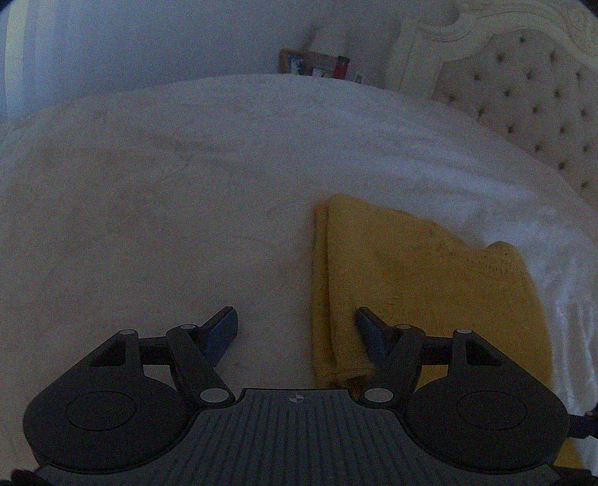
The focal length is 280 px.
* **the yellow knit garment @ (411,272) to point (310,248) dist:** 2.8 inches.
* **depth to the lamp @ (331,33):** 46.5 inches.
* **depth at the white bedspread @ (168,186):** 8.2 inches.
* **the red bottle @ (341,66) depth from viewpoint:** 43.5 inches.
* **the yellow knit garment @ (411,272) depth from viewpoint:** 6.9 inches.
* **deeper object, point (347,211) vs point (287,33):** Point (287,33).
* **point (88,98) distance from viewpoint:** 11.0 inches.
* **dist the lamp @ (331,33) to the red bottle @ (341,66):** 12.7 inches.
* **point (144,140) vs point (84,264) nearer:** Point (84,264).
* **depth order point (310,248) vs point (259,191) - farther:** Point (259,191).
